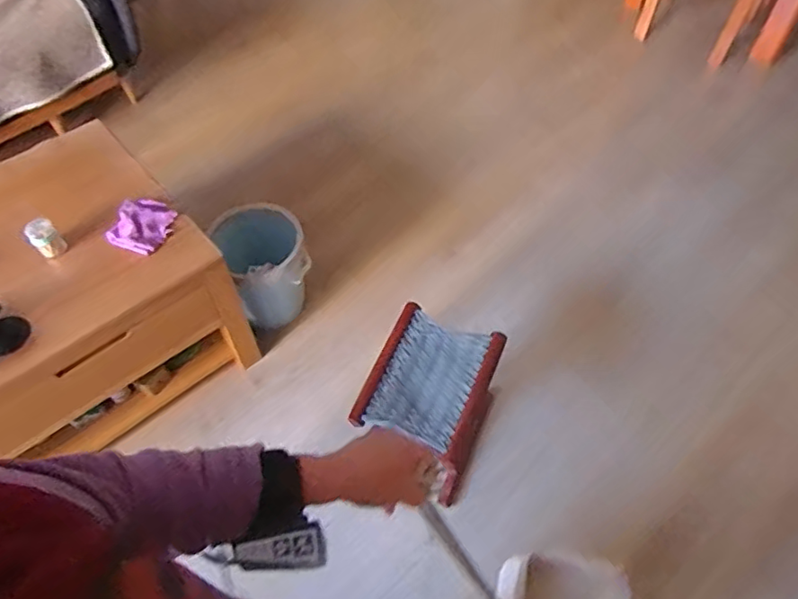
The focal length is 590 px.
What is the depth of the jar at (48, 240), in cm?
124.4
